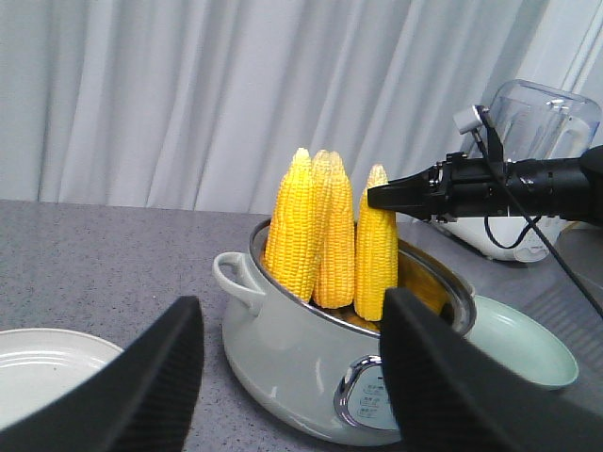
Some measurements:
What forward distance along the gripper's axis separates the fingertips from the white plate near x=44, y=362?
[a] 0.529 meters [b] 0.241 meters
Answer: [b] 0.241 meters
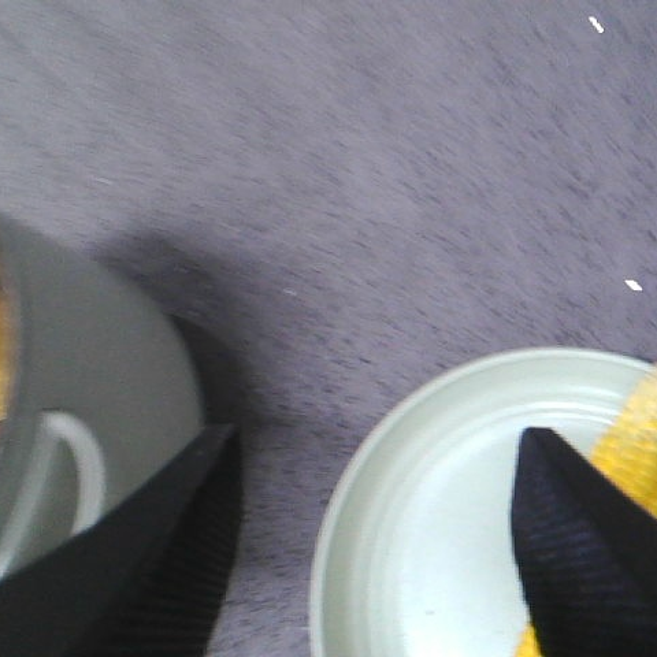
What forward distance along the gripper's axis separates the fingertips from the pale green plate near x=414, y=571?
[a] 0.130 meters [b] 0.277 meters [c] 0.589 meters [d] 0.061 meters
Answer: [a] 0.130 meters
